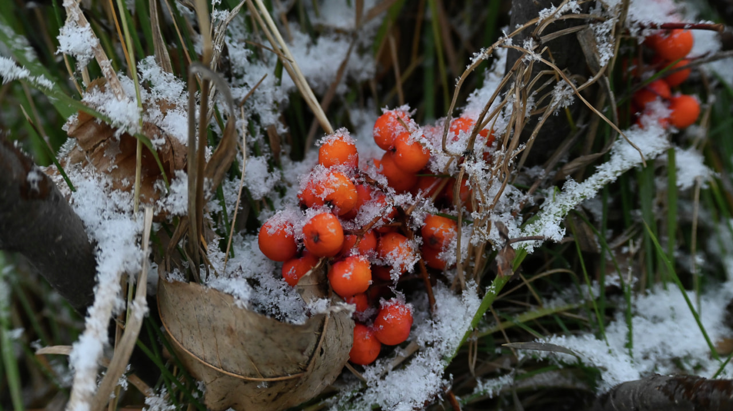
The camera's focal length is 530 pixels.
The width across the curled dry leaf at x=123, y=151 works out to three centimetres.
